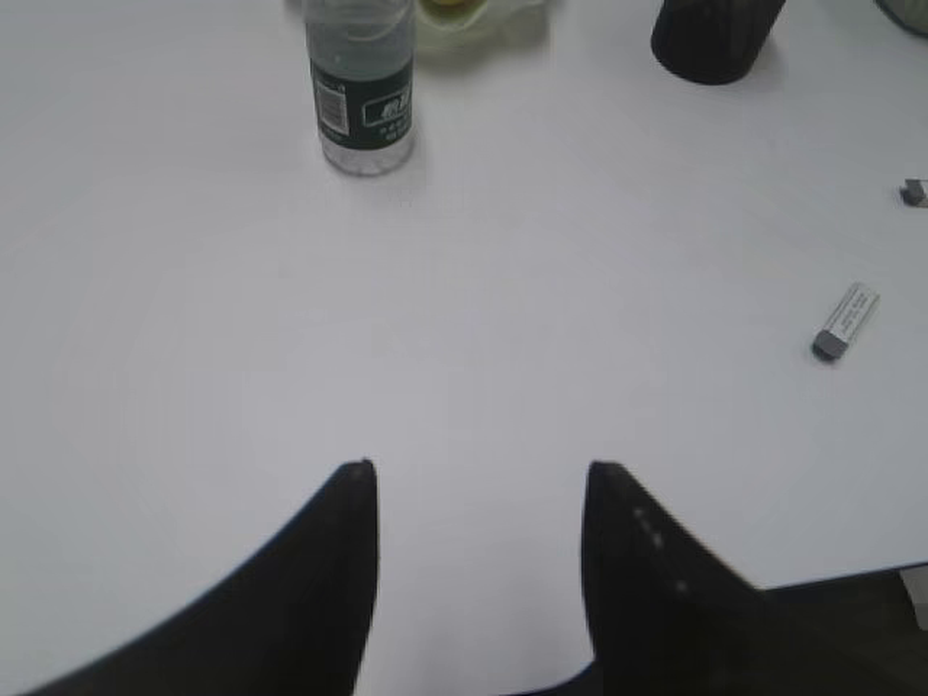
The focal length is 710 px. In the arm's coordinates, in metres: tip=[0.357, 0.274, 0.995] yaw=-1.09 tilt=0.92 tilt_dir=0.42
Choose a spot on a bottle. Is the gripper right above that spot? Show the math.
Bottle: at (358, 39)
Spot straight below the gripper: (425, 665)
Gap right in the image ≈ -0.049 m
Gap up in the image ≈ 0.275 m
Image right, in the arm's axes = (cos(yaw), sin(yaw)) = (cos(-1.09), sin(-1.09)) = (0.462, -0.887)
Image up, in the arm's axes = (-sin(yaw), cos(yaw)) = (0.887, 0.462)
Move = gap right * image right + gap up * image up = -0.049 * (0.462, -0.887) + 0.275 * (0.887, 0.462) = (0.221, 0.171) m
Goal = tip + move = (0.357, 0.274) + (0.221, 0.171) = (0.578, 0.445) m
Length of the move = sqrt(0.221^2 + 0.171^2) = 0.279 m
Lined up (within 0.02 m)? 0.279 >= 0.02, so no
